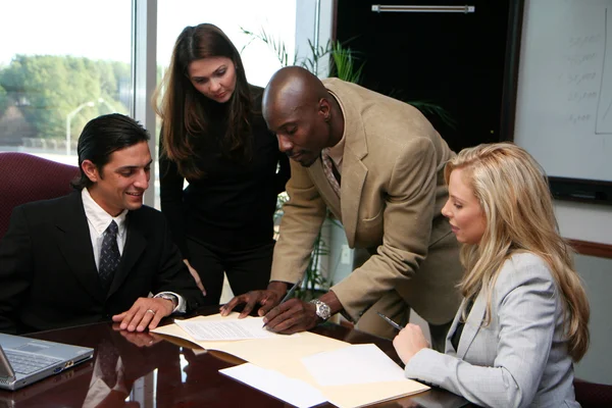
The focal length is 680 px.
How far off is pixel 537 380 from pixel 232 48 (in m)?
1.49

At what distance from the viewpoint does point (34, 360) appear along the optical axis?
4.54 feet

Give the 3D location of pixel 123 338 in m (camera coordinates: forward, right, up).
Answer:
(1.64, -0.44, -0.33)

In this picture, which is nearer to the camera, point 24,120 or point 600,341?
point 24,120

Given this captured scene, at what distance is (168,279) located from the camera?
2084mm

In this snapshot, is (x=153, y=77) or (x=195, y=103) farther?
(x=153, y=77)

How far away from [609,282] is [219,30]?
2.21 meters

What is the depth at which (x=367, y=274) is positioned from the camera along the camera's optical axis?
1902mm

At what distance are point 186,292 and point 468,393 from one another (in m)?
0.98

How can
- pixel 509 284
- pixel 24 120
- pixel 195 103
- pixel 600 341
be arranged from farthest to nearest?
pixel 600 341
pixel 24 120
pixel 195 103
pixel 509 284

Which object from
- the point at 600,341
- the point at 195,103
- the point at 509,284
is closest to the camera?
the point at 509,284

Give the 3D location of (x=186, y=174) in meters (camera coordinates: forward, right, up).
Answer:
(2.34, -0.41, 0.10)

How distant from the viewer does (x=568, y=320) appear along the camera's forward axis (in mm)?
1423

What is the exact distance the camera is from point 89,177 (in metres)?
2.06

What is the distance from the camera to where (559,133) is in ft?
10.8

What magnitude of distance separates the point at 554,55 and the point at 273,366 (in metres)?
2.47

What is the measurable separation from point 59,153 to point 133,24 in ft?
2.33

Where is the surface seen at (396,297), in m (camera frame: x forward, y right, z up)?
(2.27, 0.30, -0.31)

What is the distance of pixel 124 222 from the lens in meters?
2.07

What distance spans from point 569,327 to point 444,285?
2.39 ft

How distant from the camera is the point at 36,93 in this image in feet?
9.19

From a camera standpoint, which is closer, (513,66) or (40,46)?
(40,46)

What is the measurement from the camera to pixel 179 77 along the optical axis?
2314mm
